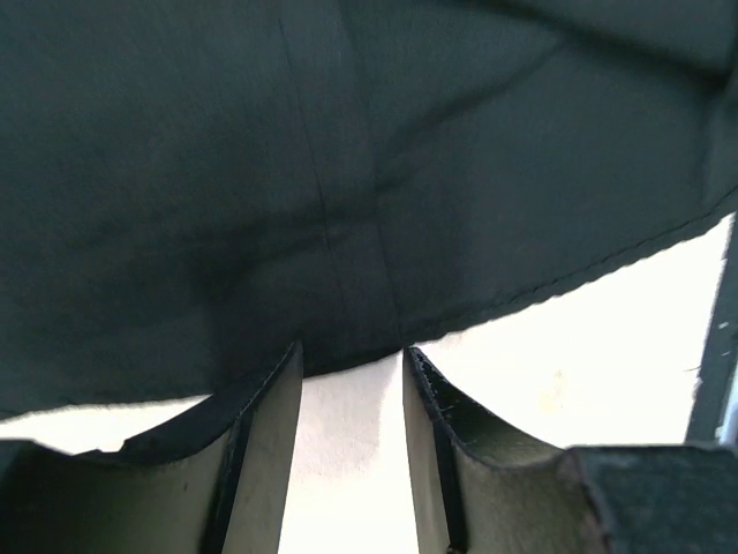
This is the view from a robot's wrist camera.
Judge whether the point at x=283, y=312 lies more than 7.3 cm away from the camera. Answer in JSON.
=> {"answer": true}
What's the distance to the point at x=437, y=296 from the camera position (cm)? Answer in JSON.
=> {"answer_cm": 15.9}
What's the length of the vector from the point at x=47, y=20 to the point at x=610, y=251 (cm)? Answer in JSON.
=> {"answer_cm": 18.8}
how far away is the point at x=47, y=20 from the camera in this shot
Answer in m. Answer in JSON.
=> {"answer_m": 0.112}
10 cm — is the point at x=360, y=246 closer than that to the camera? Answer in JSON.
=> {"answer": false}
